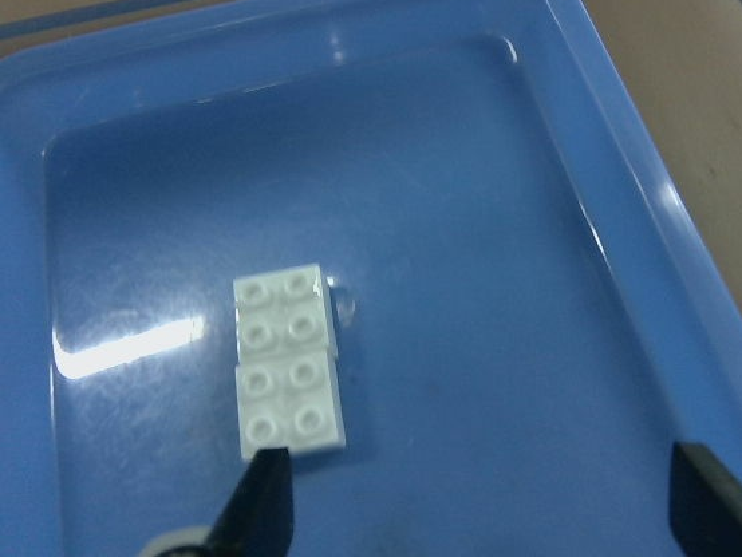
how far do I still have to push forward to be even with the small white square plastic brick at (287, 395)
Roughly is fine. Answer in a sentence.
In the gripper's forward direction, the gap from the tips to the small white square plastic brick at (287, 395) measures 5 cm.
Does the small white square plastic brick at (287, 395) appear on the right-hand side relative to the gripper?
no
